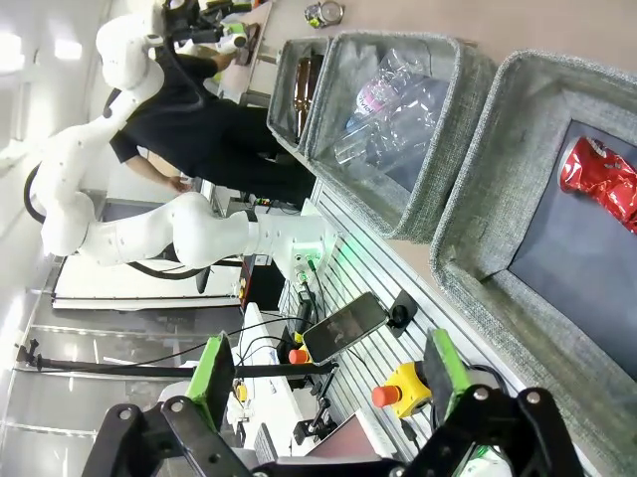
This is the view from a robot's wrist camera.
- What's the distance to the Can basket located at (498, 179) from the camera position?
- Around 31.7 cm.
- Depth to the red can located at (602, 179), please.
- The red can located at (602, 179) sits about 20.6 cm away.
- how far the red can located at (602, 179) from the Can basket located at (498, 179)
- I get 11.8 cm.
- Quick one: depth of pixel (263, 37)?
- Pixel (263, 37) sits about 197.2 cm away.
- Work out whether pixel (86, 116) or pixel (243, 235) is the more distant one.
- Pixel (86, 116) is further away.
- distance from camera to pixel (126, 415)?
- The depth is 8.4 cm.
- In this image, is pixel (218, 321) over 200 cm away from the camera?
- yes
- Roughly how far is pixel (218, 321) from pixel (263, 37) in the actual scene?
- Around 308.3 cm, point to point.
